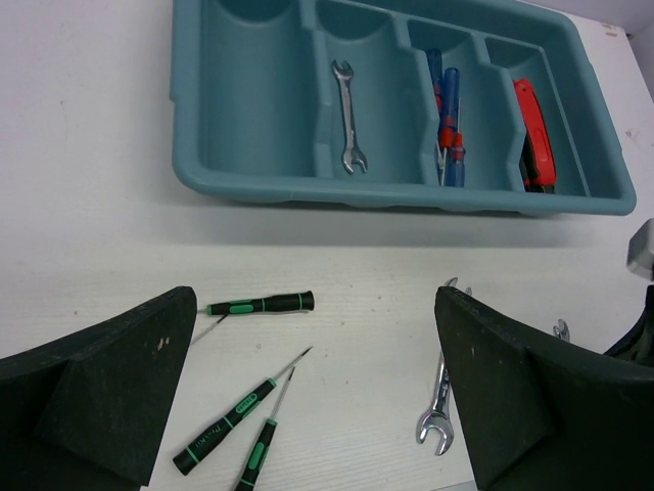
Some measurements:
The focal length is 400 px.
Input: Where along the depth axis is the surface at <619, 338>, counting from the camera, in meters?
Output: 0.511 m.
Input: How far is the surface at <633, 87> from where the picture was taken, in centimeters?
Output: 72.0 cm.
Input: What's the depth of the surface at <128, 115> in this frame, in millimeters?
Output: 394 mm.
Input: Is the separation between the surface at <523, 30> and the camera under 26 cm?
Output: No.
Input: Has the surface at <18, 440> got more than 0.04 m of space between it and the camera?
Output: Yes.
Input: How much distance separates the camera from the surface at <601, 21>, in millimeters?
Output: 758 mm.
